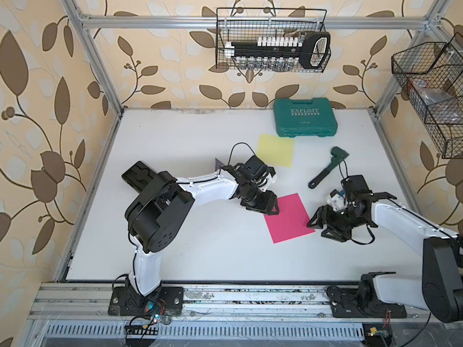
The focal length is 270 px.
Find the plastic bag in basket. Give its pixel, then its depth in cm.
(441, 106), 71.1 cm
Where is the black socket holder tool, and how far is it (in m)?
(312, 49), 0.854 m
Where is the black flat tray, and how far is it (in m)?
(141, 174), 1.014 m
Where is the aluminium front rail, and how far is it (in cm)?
(262, 300), 75.9 cm
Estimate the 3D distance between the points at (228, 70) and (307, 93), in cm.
36.4
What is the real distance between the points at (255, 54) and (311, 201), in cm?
53.8
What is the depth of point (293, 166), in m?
1.051
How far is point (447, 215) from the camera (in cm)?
86.6
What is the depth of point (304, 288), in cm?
77.3
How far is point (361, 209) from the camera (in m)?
0.656
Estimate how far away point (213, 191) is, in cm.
58.9
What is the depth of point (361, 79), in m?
1.141
